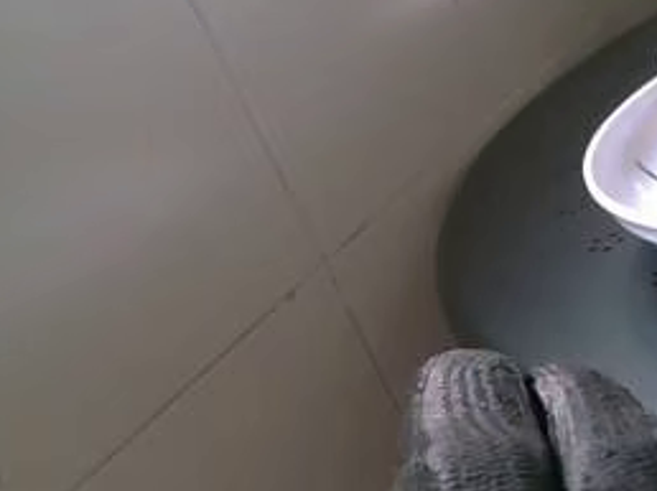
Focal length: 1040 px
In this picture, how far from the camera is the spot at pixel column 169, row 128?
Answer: 17.9 in
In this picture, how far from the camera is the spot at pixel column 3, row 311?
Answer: 15.3 in
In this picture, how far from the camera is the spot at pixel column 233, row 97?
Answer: 18.9 in
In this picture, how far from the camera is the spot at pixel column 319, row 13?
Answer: 20.9 in
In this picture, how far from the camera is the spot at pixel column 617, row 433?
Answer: 2.9 in
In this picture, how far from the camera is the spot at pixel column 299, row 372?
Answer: 19.2 in
